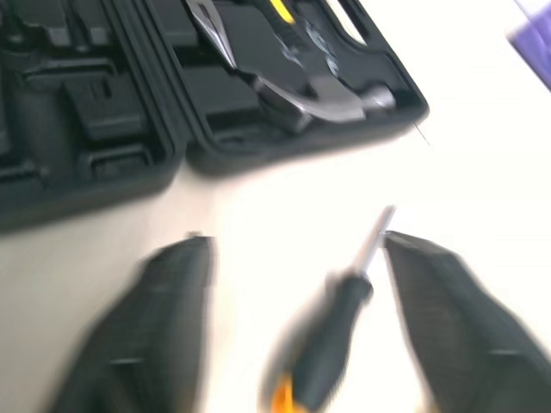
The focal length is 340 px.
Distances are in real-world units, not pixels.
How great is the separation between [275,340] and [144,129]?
0.377ft

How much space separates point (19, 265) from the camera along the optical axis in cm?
12.6

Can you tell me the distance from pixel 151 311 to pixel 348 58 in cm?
23.4

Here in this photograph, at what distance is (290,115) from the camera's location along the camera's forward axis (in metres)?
0.20

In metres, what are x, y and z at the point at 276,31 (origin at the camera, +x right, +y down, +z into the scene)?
(0.001, -0.117, 0.223)

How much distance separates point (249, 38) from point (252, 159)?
0.299 ft

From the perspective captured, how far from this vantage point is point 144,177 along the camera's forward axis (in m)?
0.14

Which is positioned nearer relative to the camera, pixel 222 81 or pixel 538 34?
pixel 222 81

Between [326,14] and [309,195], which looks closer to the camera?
[309,195]

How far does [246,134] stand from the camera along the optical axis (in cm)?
18.2

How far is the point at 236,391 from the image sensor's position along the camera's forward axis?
0.14 meters

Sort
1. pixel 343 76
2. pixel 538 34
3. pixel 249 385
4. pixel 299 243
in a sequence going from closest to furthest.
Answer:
pixel 249 385, pixel 299 243, pixel 343 76, pixel 538 34

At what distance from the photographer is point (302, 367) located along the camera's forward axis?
14.6 cm

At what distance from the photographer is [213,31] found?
0.20 meters

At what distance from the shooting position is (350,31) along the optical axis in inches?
10.46

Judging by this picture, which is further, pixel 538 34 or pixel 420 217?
pixel 538 34

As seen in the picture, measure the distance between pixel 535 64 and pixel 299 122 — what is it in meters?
0.41

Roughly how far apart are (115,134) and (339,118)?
0.411 ft

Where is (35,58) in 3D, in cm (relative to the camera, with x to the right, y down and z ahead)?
(-11.2, -7.0, 15.6)

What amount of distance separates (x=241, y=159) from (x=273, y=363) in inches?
3.72

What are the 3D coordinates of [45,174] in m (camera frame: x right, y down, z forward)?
(-0.094, -0.013, 0.136)

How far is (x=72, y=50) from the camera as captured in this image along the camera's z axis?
0.16 metres

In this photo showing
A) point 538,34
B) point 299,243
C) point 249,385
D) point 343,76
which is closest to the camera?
point 249,385
